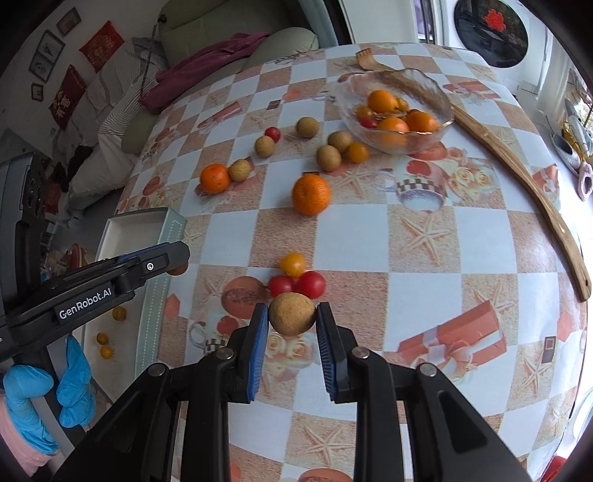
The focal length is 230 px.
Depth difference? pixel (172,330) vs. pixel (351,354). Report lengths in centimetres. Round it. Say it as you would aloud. Sixteen centimetres
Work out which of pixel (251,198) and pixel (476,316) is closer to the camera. Pixel (476,316)
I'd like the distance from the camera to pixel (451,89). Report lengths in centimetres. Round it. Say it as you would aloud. Twenty centimetres
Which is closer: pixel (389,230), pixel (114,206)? Pixel (389,230)
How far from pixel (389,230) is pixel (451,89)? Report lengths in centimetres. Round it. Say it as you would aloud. Twenty-six centimetres
